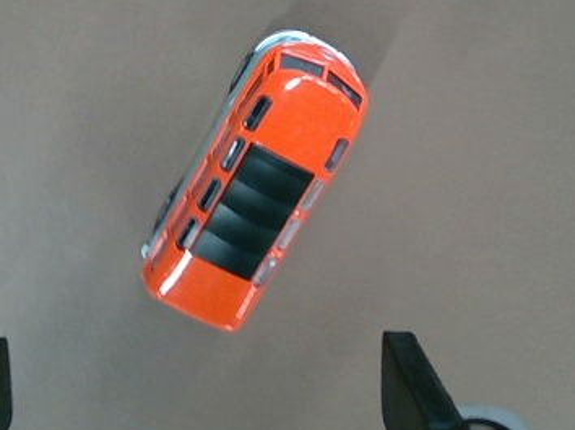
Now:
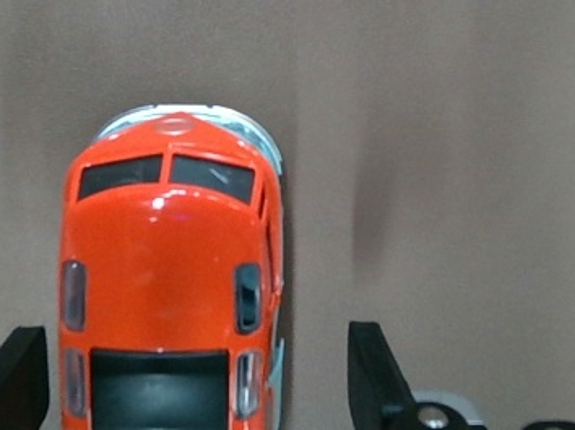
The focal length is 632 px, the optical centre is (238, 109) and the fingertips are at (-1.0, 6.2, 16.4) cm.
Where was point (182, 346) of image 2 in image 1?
[296, 161]
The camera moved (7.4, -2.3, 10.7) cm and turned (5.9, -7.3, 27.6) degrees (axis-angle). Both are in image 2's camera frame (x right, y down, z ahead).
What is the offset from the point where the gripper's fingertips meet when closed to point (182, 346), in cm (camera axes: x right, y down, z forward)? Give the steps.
In image 1: (296, 161)
Lens distortion: small
With the camera's turn undone = (296, 161) rotated by (-5.9, 7.3, -27.6) degrees = (411, 173)
Disparity in x = 411 - 182 = 229 px
Pixels from centre = 411 - 238 = 173 px
Depth = (focal length · move right - pixels from centre · move ahead) / disparity = (632 · 7.4 - 173 · 10.7) / 229 = (4676.8 - 1851.1) / 229 = 2825.7 / 229 = 12.3 cm
Right of the camera = (x - centre x) · depth / focal length = (182 - 238) · 12.3 / 632 = -1.1 cm
Down from the camera = (y - centre y) · depth / focal length = (346 - 109) · 12.3 / 632 = 4.6 cm
Offset = (right, down, depth) - fingertips = (-1.1, 4.6, 12.3) - (-1.0, 6.2, 16.4) = (-0.1, -1.6, -4.1) cm
Would the fingertips close on that exact spot? no
